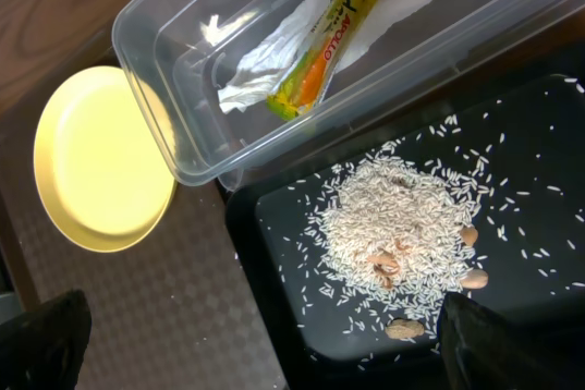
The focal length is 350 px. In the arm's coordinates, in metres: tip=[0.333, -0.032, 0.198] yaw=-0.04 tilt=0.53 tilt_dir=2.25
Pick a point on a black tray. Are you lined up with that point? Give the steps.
Black tray: pixel (518, 295)
Going straight down, the gripper lands at: (351, 227)
Error right in the picture ≈ 0.115 m
Error up in the picture ≈ -0.041 m
Picture right, in the arm's axes = (cos(yaw), sin(yaw)) = (cos(-0.04), sin(-0.04)) = (0.999, -0.040)
Picture up, in the arm's axes = (-sin(yaw), cos(yaw)) = (0.040, 0.999)
Move = error right × picture right + error up × picture up = 0.115 × (0.999, -0.040) + (-0.041) × (0.040, 0.999) = (0.113, -0.046) m
Goal = tip + move = (0.333, -0.032) + (0.113, -0.046) = (0.446, -0.078) m
Distance to move = √(0.113² + (-0.046)²) = 0.122 m
Lined up (within 0.02 m)? 0.122 ≥ 0.02, so no
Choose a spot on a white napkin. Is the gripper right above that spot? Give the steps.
White napkin: pixel (266, 62)
Going straight down, the gripper lands at: (351, 227)
Error right in the picture ≈ -0.066 m
Error up in the picture ≈ 0.132 m
Picture right, in the arm's axes = (cos(yaw), sin(yaw)) = (cos(-0.04), sin(-0.04)) = (0.999, -0.040)
Picture up, in the arm's axes = (-sin(yaw), cos(yaw)) = (0.040, 0.999)
Move = error right × picture right + error up × picture up = -0.066 × (0.999, -0.040) + 0.132 × (0.040, 0.999) = (-0.061, 0.135) m
Goal = tip + move = (0.333, -0.032) + (-0.061, 0.135) = (0.272, 0.103) m
Distance to move = √((-0.061)² + 0.135²) = 0.148 m
Lined up (within 0.02 m)? 0.148 ≥ 0.02, so no
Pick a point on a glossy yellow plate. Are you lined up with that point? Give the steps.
Glossy yellow plate: pixel (104, 178)
Going straight down, the gripper lands at: (351, 227)
Error right in the picture ≈ -0.255 m
Error up in the picture ≈ 0.039 m
Picture right, in the arm's axes = (cos(yaw), sin(yaw)) = (cos(-0.04), sin(-0.04)) = (0.999, -0.040)
Picture up, in the arm's axes = (-sin(yaw), cos(yaw)) = (0.040, 0.999)
Move = error right × picture right + error up × picture up = -0.255 × (0.999, -0.040) + 0.039 × (0.040, 0.999) = (-0.253, 0.049) m
Goal = tip + move = (0.333, -0.032) + (-0.253, 0.049) = (0.080, 0.017) m
Distance to move = √((-0.253)² + 0.049²) = 0.258 m
Lined up (within 0.02 m)? 0.258 ≥ 0.02, so no
